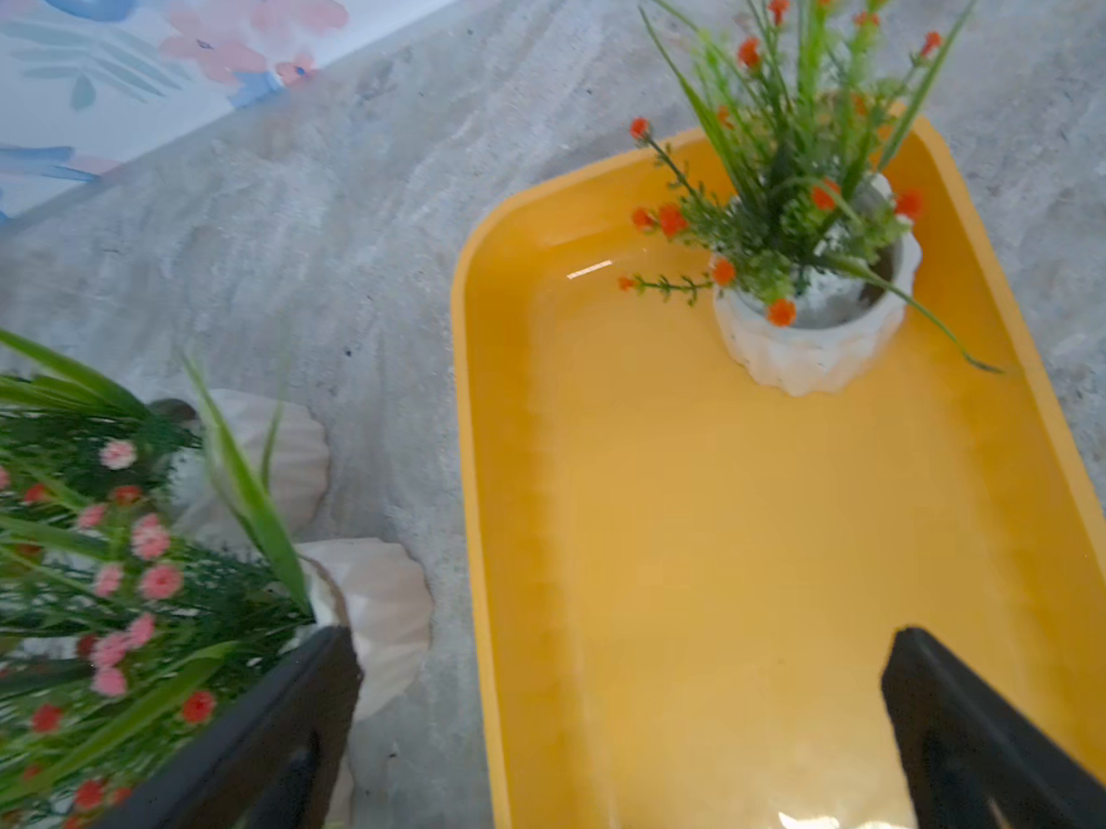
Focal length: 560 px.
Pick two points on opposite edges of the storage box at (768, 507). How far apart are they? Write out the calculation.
Physical size ≈ 26.0 cm
Opposite edges: (468, 537), (1087, 477)
Size in the image = √((1087 − 468)² + (537 − 477)²) = 622 px
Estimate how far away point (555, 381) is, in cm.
34.2
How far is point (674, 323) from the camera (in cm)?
33.4
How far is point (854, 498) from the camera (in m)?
0.29
